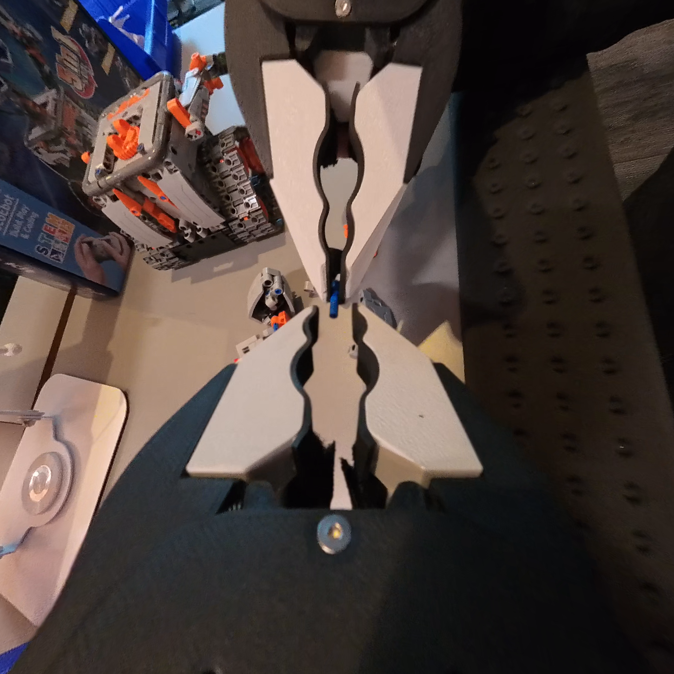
Under 4 inches from the camera, the blue pin at (x=334, y=304)?
(A) Yes (B) No
Answer: B
For the log: distance between the blue pin at (x=334, y=304) and point (x=336, y=375)?
(A) 3.9 inches (B) 2.2 inches
Answer: A
Of point (x=255, y=594) and point (x=336, y=375), which sits deeper in the scene?
(A) point (x=336, y=375) (B) point (x=255, y=594)
Answer: A
Point (x=467, y=61) is how far from the camera?
(A) 15.4 inches (B) 8.3 inches
Answer: B
Say the depth of point (x=613, y=291).
(A) 1.6 inches (B) 13.3 inches (C) 3.3 inches (D) 6.6 inches
Answer: D
What depth would a depth sensor at the camera report for point (x=115, y=386)?
(A) 12.8 inches (B) 7.5 inches (C) 4.4 inches (D) 21.7 inches
Answer: A
Which is closest to the camera between point (x=529, y=444) and point (x=163, y=64)?
(A) point (x=529, y=444) (B) point (x=163, y=64)
Answer: A
